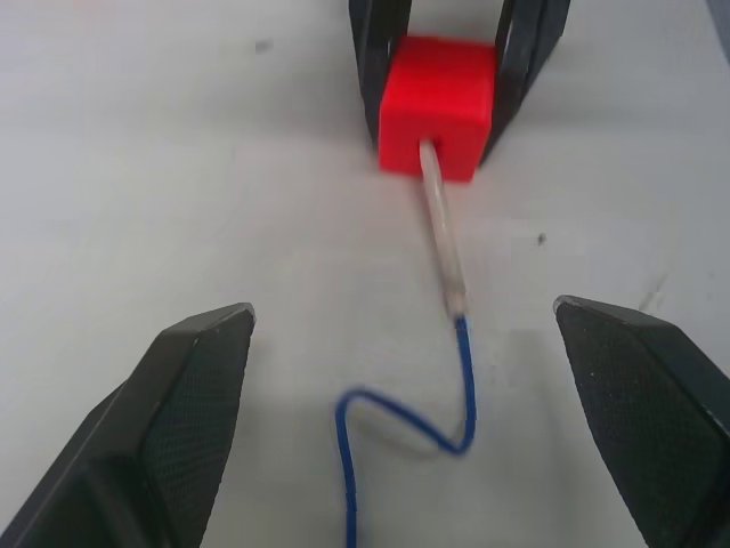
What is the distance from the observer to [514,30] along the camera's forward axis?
4.56 inches

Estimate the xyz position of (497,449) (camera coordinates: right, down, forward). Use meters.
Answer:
(0.032, 0.043, 0.108)

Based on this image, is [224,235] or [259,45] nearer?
[224,235]

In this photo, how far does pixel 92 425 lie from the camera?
61 millimetres

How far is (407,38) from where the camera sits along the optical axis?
12.8cm

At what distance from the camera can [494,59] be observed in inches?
4.86

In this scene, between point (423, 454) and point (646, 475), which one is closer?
point (646, 475)

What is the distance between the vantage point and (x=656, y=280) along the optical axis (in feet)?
0.409

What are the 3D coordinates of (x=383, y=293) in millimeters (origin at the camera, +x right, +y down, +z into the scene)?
(5, 6, 126)

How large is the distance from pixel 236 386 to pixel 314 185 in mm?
73

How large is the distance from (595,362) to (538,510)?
0.131ft

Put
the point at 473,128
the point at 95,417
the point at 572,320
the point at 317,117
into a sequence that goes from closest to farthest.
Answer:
1. the point at 95,417
2. the point at 572,320
3. the point at 473,128
4. the point at 317,117

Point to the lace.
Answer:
(468, 377)

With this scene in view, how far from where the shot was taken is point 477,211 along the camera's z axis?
135mm

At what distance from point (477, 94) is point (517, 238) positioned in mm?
42

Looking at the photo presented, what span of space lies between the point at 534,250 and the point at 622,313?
48 mm

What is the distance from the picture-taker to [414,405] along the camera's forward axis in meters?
0.113

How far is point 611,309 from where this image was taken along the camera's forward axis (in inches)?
3.34
